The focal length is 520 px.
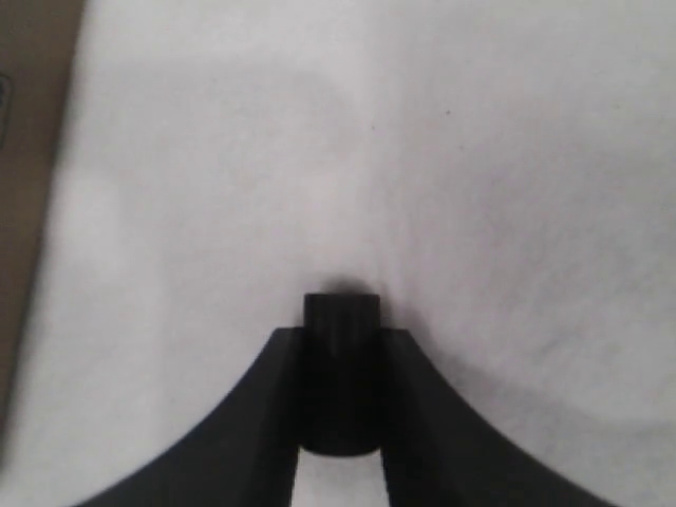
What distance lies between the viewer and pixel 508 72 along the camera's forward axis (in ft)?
0.367

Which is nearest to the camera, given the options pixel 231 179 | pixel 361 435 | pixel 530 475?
pixel 530 475

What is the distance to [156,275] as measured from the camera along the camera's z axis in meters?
0.127

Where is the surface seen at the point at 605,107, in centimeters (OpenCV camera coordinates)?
(5.5, -2.5, 10.8)

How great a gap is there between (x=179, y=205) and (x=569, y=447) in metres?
0.101

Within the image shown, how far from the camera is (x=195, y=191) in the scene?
0.125 meters

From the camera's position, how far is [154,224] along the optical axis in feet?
0.416

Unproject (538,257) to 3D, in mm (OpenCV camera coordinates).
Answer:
(42, 5, 110)

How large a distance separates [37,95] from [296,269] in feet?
0.257

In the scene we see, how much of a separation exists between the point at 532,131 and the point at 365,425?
0.228 feet

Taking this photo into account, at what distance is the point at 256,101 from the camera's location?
0.403 ft

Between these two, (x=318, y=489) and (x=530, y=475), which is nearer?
(x=530, y=475)

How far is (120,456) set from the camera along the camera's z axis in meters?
0.127

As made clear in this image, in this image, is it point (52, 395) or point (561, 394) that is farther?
point (52, 395)

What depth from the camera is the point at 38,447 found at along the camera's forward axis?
0.132 m

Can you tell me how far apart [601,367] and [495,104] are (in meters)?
0.059

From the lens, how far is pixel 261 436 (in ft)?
0.244

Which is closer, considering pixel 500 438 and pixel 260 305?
pixel 500 438

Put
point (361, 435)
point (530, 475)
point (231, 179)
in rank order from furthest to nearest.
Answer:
point (231, 179)
point (361, 435)
point (530, 475)

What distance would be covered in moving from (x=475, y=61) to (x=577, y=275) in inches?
1.96

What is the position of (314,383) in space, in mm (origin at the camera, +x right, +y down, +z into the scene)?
(-5, 31, 106)

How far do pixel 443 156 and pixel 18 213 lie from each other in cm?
10.5

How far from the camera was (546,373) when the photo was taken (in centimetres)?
10.9
